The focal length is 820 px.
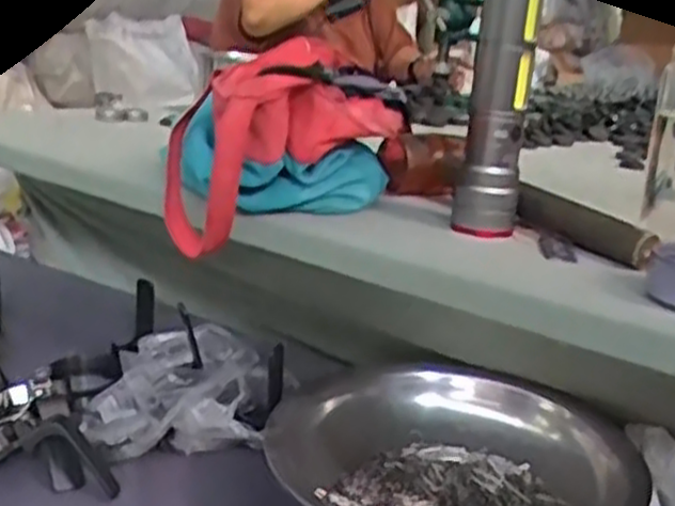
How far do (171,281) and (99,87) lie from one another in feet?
6.327

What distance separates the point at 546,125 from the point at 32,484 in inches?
33.70

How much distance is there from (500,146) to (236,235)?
0.690 feet

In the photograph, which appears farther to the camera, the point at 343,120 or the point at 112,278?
the point at 112,278

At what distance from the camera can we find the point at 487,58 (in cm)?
61.7

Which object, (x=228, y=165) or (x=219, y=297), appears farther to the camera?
(x=219, y=297)

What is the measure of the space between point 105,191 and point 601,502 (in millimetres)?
485

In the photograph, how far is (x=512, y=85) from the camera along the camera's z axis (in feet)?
1.980

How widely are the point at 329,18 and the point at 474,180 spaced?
0.925 meters

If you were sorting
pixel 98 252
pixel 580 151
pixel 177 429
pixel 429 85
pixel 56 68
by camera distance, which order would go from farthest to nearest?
pixel 56 68
pixel 429 85
pixel 580 151
pixel 98 252
pixel 177 429

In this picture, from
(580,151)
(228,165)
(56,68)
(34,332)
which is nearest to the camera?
(228,165)

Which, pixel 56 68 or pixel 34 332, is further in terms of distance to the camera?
pixel 56 68

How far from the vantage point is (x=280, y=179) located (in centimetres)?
62.1

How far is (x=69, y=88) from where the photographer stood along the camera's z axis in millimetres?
2727

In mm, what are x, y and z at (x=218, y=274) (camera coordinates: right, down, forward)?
(-128, 24, 891)

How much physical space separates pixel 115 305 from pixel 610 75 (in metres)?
1.418

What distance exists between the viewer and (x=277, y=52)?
0.676 m

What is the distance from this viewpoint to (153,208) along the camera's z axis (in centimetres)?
71.6

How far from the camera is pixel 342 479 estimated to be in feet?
1.990

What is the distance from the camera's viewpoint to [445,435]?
0.665 meters

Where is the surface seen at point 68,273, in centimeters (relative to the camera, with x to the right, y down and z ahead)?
(-33.7, 2.6, 104.1)

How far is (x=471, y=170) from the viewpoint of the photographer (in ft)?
2.056

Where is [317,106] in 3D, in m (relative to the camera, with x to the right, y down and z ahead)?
(-0.014, -0.105, 0.587)
